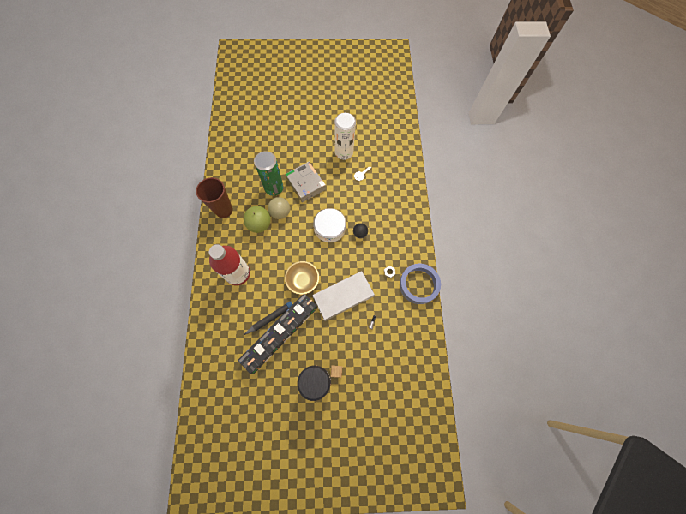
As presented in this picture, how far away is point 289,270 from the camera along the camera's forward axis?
2.806ft

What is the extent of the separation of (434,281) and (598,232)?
4.775 ft

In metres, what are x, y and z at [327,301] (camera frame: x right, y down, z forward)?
(-0.036, 0.108, 0.831)

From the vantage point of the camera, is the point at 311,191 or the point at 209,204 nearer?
the point at 209,204

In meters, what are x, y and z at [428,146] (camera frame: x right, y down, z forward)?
(0.479, -0.624, 1.952)

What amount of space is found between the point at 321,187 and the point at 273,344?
1.391ft

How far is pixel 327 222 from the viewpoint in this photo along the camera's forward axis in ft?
2.91

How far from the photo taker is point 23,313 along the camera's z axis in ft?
5.26

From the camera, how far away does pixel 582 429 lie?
4.254 ft

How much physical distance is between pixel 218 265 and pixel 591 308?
1752 millimetres

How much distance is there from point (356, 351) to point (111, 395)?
1295 mm

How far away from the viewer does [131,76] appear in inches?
81.02

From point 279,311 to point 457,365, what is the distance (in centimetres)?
106.8

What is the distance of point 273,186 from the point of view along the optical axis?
895mm

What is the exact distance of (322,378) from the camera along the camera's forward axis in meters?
0.68

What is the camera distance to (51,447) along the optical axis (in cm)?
143.5

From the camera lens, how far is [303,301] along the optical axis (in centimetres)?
81.5

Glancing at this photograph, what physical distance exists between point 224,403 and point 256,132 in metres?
0.73

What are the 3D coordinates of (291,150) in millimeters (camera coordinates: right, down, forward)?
(-148, -305, 993)
